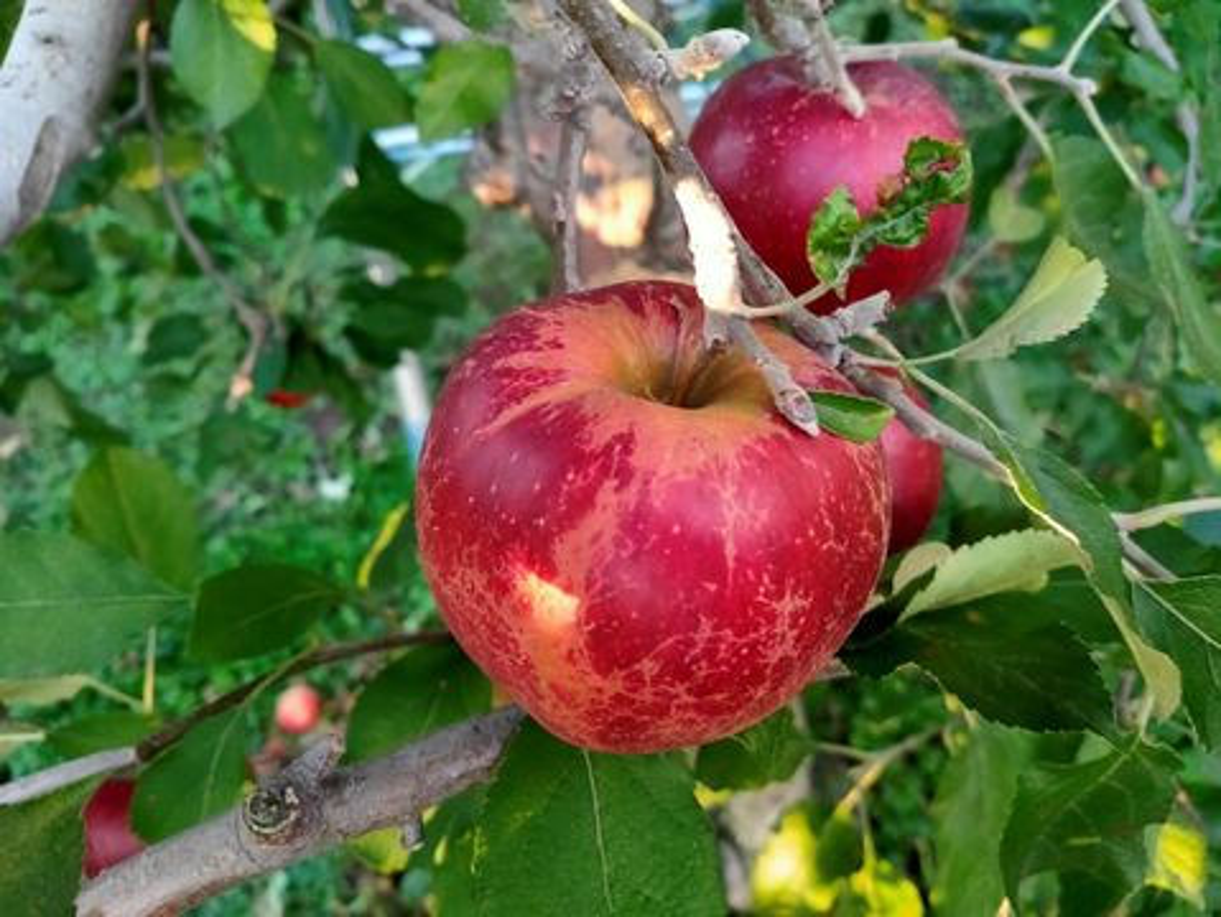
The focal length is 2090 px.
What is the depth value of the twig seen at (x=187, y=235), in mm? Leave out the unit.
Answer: 659
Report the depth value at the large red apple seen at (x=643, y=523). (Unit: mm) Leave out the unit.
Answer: 341
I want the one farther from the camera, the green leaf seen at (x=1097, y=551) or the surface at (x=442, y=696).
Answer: surface at (x=442, y=696)
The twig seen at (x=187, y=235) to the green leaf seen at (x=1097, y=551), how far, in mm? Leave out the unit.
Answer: 390
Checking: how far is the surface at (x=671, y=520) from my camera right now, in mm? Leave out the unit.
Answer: 342
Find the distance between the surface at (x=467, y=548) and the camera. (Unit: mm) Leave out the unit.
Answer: 355
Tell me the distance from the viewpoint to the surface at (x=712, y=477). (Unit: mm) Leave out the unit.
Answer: 342
